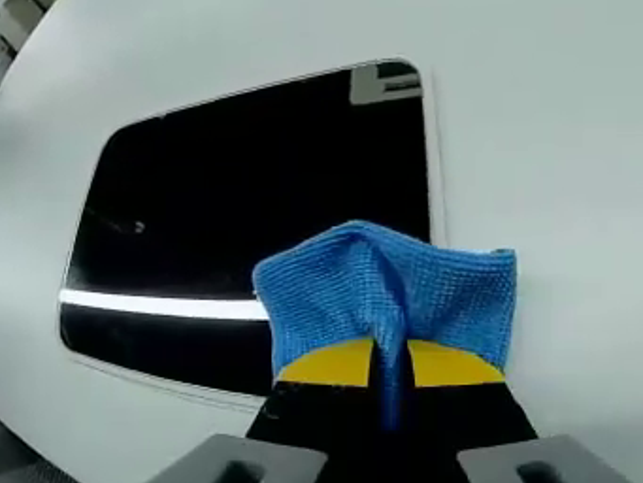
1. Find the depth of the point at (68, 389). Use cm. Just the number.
20.5
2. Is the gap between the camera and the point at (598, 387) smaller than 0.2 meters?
Yes.
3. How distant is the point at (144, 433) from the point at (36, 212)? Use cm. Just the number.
22.8
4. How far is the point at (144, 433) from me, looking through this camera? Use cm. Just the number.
17.5
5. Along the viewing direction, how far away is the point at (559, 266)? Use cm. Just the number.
13.0
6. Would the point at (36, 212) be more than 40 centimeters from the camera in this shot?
No.
